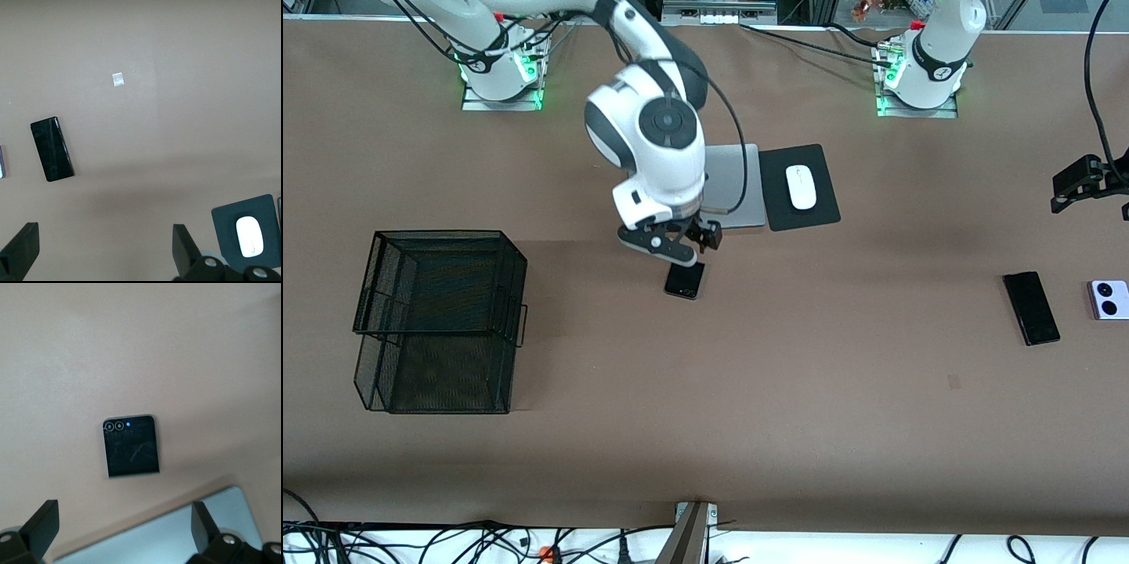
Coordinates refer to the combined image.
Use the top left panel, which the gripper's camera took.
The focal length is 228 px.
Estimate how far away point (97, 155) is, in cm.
58.0
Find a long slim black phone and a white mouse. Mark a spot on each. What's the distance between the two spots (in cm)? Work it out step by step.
Long slim black phone: at (52, 148), depth ≈ 57.2 cm
White mouse: at (249, 236), depth ≈ 57.4 cm
Difference across the image ≈ 55.0 cm
Depth difference = 57.4 - 57.2 = 0.2 cm
Total distance = √(difference across the image² + depth difference²) = √(55.0² + 0.2²) = 55.0 cm
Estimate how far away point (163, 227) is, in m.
0.597
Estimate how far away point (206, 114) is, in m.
0.561
